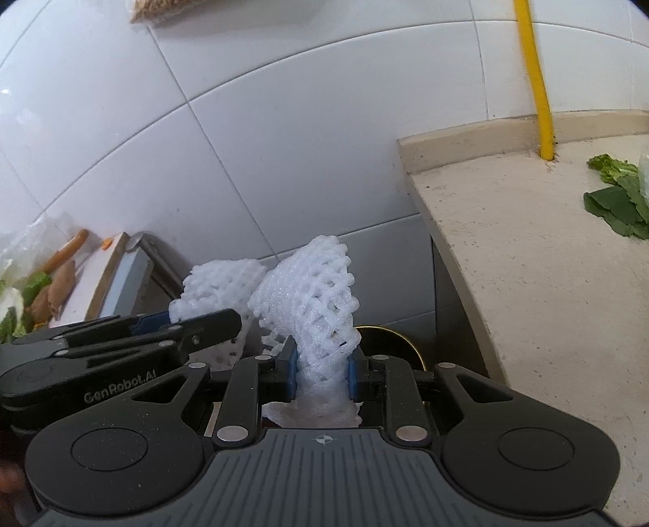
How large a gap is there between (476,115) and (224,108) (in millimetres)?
278

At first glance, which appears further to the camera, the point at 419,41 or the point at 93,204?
the point at 93,204

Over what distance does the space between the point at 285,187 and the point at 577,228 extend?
1.050ft

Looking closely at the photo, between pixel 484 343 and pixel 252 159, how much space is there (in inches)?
11.73

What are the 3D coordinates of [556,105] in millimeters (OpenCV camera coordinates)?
(294, -214, 253)

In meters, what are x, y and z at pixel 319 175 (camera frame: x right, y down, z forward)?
(-0.005, -0.116, 0.344)

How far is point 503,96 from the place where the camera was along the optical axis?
0.259 meters

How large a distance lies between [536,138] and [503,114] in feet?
0.166

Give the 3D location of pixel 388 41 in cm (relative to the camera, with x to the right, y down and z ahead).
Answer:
(6.3, -22.8, 22.7)

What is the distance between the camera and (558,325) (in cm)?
16.1

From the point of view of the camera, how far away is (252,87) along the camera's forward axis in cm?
26.0

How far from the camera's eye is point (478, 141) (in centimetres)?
29.1

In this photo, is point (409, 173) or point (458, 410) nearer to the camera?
point (458, 410)

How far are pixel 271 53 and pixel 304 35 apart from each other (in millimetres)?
37

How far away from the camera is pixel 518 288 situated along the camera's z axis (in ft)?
0.627

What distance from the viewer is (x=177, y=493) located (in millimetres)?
37

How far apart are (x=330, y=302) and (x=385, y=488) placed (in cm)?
8.5

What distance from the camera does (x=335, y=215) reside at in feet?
1.269

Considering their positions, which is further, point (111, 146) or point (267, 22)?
point (111, 146)

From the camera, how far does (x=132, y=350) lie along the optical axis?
112 millimetres

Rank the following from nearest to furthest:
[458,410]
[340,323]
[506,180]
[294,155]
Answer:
1. [458,410]
2. [340,323]
3. [506,180]
4. [294,155]

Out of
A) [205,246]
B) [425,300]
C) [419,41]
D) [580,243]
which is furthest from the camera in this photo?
[425,300]

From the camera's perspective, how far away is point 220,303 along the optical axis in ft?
0.609
